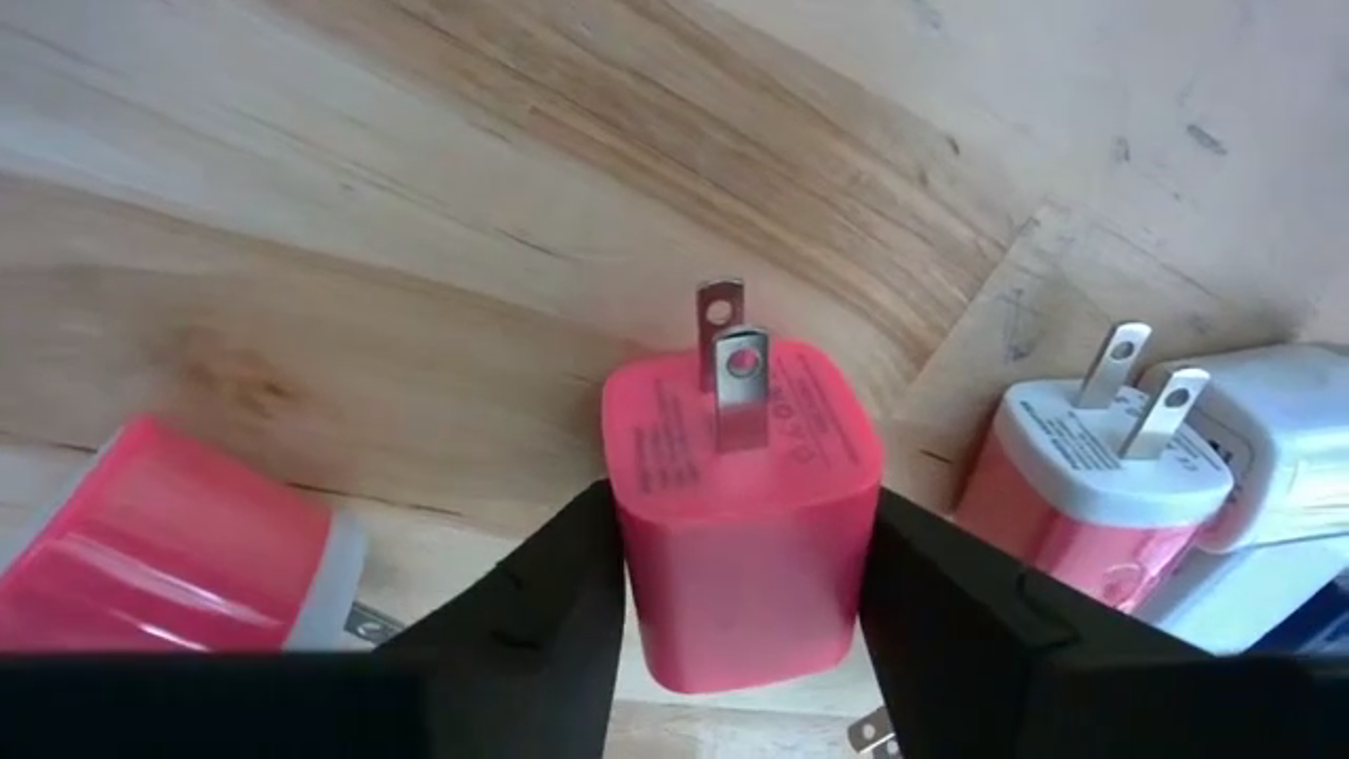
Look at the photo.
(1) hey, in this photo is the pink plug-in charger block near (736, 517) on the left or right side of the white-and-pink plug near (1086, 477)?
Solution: left
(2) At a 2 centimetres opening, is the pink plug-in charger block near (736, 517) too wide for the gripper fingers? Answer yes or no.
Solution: yes
